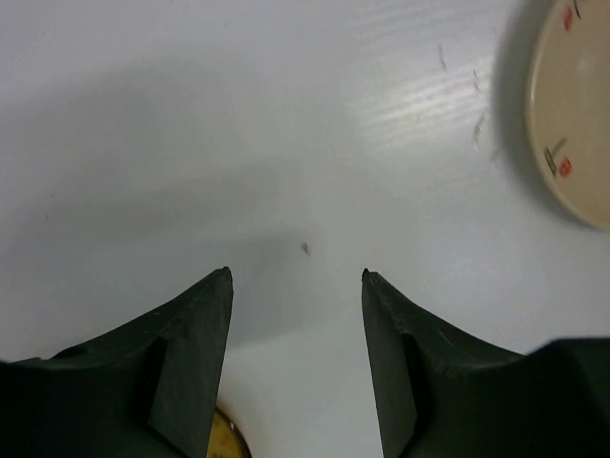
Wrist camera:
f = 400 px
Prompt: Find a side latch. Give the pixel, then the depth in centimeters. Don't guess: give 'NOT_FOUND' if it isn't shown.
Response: NOT_FOUND

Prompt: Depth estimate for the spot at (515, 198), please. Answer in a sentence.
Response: The distance from the camera to the spot at (515, 198) is 20.5 cm.

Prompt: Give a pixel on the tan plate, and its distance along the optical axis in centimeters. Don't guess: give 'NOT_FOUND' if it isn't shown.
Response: (589, 119), 19.1 cm

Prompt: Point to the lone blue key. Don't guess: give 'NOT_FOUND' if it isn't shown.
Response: NOT_FOUND

